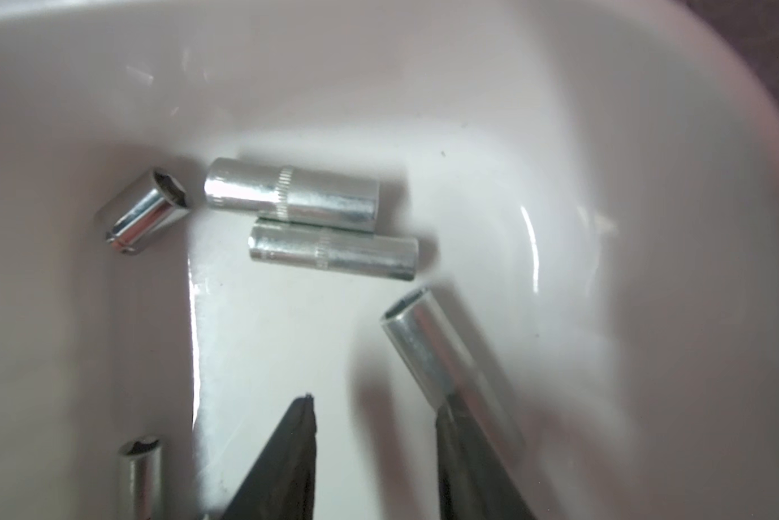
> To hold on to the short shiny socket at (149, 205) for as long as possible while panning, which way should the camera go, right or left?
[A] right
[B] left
B
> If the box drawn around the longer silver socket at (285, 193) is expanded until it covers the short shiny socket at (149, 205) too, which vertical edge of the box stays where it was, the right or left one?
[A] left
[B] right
B
